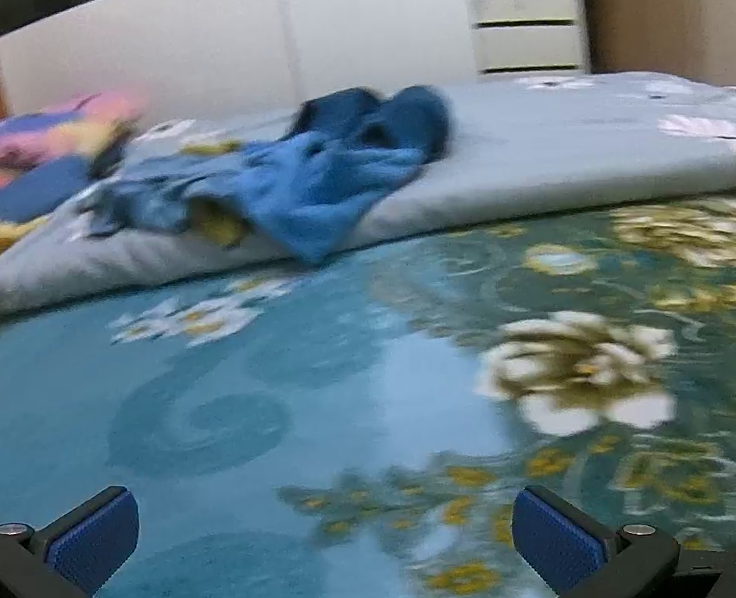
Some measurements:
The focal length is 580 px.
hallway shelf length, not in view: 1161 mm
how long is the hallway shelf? The hallway shelf is 1161 mm long.
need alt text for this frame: Gripper view of a teal floral fabric surface with rumpled blue cloth on a pale grey mattress or bedding behind it.
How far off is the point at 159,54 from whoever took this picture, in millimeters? ~1811 mm
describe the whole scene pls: Two gripper fingers with blue pads sit at the bottom corners over a teal and green floral surface. Behind it is a pale grey padded layer with a bunched blue cloth on it and a multicolored pile at the left. White furniture or paneling stands in the background, and the image is a bit blurry.
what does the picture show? It shows a gripper facing a floral fabric surface, with crumpled blue cloth and a colorful pile on pale grey bedding beyond it.
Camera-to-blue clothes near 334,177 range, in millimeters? ~664 mm
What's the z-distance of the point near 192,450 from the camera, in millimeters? ~400 mm
